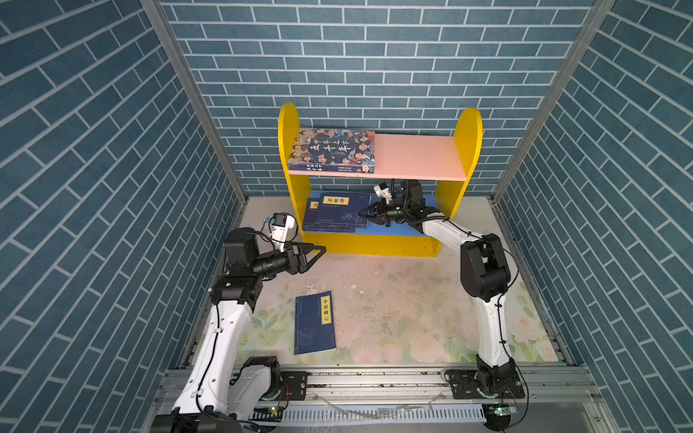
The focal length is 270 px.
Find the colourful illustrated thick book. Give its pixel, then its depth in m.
(321, 150), 0.759 m
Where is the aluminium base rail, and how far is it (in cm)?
(312, 394), 73.7 cm
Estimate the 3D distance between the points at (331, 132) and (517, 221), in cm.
87.0
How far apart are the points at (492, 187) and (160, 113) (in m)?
1.306
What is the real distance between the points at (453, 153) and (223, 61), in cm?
77.7
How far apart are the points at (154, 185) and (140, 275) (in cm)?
24.8
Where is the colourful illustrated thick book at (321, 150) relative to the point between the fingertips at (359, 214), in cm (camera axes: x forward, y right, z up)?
-16.6, -10.9, 17.8
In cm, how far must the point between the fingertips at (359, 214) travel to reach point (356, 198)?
6.1
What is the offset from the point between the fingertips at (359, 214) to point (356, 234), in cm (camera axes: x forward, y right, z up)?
0.8, -1.3, -7.2
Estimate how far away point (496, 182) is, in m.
1.230
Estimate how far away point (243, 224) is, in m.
1.158
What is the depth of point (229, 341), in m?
0.459
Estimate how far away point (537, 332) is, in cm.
85.6
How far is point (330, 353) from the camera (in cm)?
80.9
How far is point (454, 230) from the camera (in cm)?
66.7
